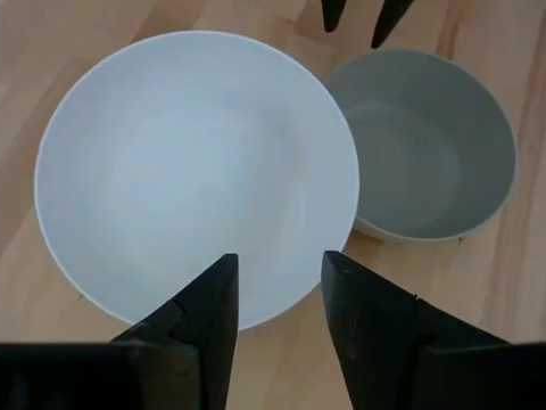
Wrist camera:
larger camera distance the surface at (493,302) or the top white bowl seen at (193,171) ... the surface at (493,302)
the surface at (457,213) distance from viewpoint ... 31cm
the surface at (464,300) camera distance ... 31cm
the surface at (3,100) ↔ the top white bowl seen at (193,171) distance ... 21cm
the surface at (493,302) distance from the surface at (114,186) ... 31cm
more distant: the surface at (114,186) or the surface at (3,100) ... the surface at (3,100)
